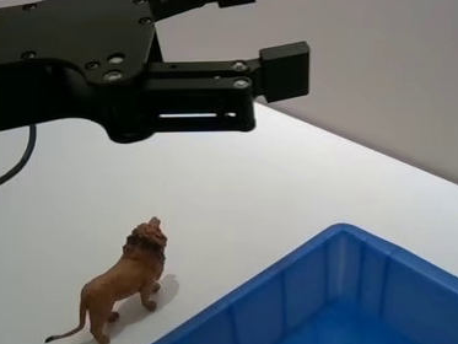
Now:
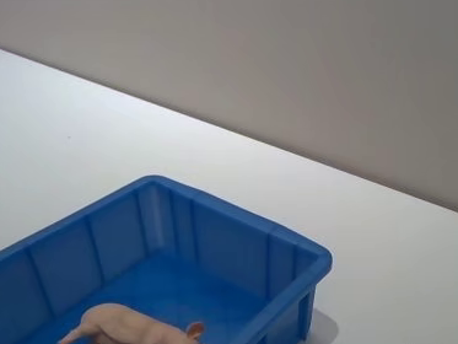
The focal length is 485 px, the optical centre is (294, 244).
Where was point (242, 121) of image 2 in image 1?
[406, 147]
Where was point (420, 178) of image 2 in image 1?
out of view
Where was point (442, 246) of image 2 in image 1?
out of view
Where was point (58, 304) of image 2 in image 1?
out of view
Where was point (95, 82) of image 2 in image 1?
hidden
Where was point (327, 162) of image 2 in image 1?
out of view
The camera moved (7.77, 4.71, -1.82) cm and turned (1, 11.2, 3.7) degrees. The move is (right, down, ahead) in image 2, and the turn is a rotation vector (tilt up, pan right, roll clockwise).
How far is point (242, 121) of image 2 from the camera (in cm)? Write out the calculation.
In image 1: (406, 147)
Lens distortion: small
With the camera's turn undone = (406, 147) rotated by (-1, -11.2, -3.7) degrees = (303, 154)
Disparity in x = 303 - 242 = 61 px
Pixels from centre = 303 - 294 = 9 px
Depth = (focal length · move right - pixels from centre · move ahead) / disparity = (485 · 7.77 - 9 · (-1.82)) / 61 = (3768.45 - (-16.38)) / 61 = 3784.83 / 61 = 62.0 cm
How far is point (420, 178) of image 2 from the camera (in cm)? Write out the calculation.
In image 1: out of view, so can't triangulate
Depth ≈ 52.2 cm
